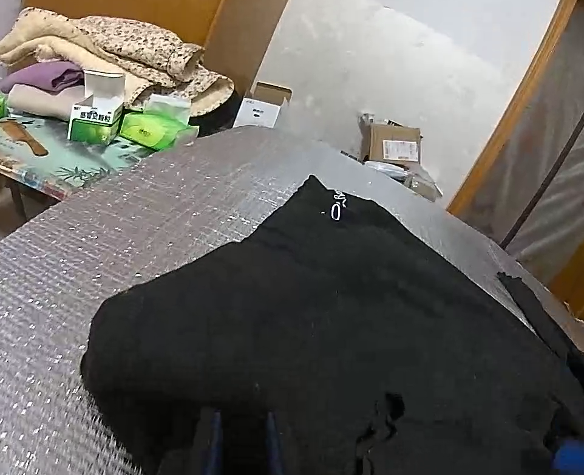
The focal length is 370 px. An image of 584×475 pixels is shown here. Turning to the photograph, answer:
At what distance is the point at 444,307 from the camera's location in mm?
296

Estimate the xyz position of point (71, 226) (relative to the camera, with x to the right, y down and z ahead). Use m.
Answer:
(-0.145, -0.013, 0.217)

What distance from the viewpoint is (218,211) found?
0.30m

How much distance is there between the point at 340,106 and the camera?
1.47 m

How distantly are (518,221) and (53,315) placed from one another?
6.637 ft

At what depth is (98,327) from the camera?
0.14 m

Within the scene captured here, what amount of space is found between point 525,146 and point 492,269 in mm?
1430

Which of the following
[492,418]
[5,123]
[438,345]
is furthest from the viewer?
[5,123]

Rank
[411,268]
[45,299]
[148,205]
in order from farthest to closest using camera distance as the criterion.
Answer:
[411,268] > [148,205] > [45,299]

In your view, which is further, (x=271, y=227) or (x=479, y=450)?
(x=271, y=227)

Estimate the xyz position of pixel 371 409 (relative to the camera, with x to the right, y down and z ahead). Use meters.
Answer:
(0.041, 0.082, 0.166)

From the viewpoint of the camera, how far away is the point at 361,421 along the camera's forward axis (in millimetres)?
158

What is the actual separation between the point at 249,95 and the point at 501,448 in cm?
151.2

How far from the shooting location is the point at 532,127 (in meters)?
1.50

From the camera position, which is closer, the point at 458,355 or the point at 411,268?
the point at 458,355

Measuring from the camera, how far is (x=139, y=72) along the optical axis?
0.68m

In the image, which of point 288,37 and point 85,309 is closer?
point 85,309

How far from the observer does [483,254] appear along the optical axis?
56.2 cm

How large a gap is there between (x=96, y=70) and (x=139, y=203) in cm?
57.0

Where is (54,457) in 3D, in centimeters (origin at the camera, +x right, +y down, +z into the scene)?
(-8.8, 7.8, 9.9)

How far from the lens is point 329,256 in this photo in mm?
273

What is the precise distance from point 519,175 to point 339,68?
100.5 centimetres

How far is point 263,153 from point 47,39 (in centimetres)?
65.9
